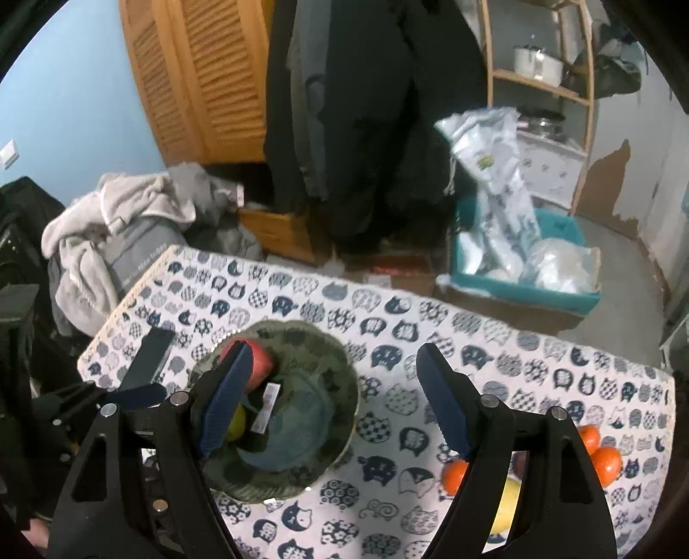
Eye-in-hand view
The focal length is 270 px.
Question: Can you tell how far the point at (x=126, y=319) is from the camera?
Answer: About 0.439 m.

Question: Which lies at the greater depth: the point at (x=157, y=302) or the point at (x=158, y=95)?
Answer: The point at (x=158, y=95).

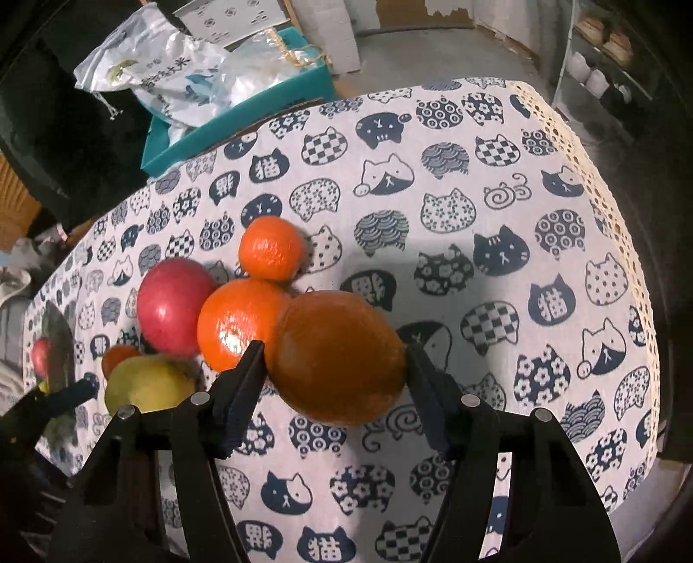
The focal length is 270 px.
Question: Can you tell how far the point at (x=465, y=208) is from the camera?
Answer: About 0.174 m.

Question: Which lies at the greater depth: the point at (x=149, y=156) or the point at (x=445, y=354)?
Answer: The point at (x=149, y=156).

